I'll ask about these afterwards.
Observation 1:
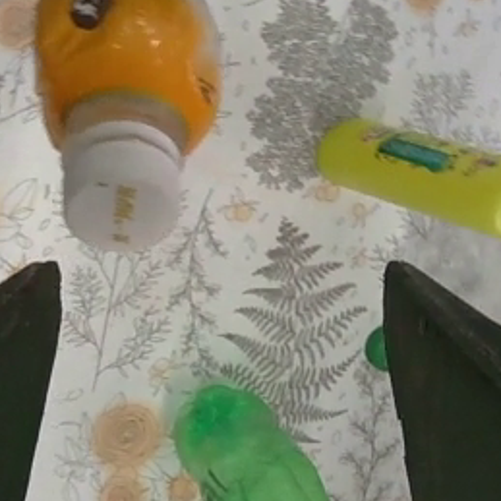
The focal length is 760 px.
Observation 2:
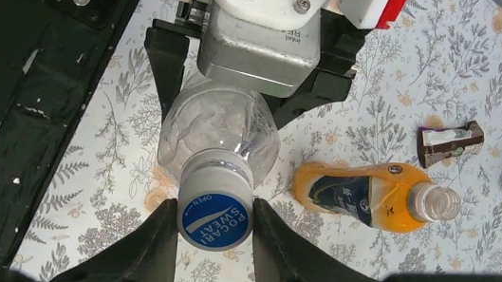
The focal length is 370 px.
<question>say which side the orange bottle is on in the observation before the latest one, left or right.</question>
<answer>Left.</answer>
